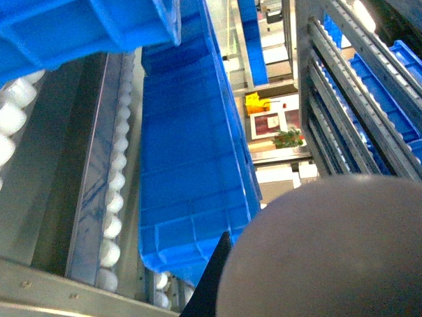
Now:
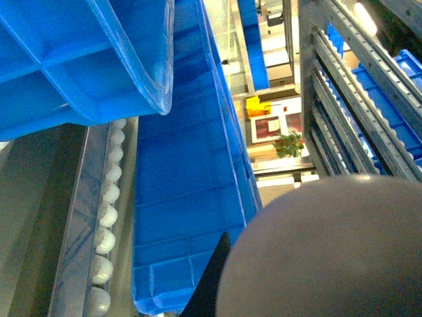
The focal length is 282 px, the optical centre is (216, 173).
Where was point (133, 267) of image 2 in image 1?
[139, 227]
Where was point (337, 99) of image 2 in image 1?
[333, 88]
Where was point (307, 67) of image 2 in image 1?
[304, 57]
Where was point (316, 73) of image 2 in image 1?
[312, 63]
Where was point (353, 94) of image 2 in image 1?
[347, 79]
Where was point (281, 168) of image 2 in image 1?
[279, 158]
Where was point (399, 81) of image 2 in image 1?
[388, 63]
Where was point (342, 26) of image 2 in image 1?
[336, 14]
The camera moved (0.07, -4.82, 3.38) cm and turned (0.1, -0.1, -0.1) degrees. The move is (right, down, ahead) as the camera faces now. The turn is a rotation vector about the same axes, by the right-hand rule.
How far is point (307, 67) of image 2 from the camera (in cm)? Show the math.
Match in image 1: (304, 57)
Lens distortion: small
With the camera's turn undone = (304, 57) rotated by (-0.1, 0.1, 0.1) degrees = (305, 58)
Parallax in y = 58 − 67 = -9 px, too small to triangulate
Estimated depth ≈ 97.3 cm
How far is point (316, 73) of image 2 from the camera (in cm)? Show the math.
Match in image 1: (312, 63)
Lens distortion: small
With the camera's turn undone = (312, 63) rotated by (-0.1, 0.1, 0.1) degrees = (313, 64)
Parallax in y = 64 − 73 = -9 px, too small to triangulate
Estimated depth ≈ 96.6 cm
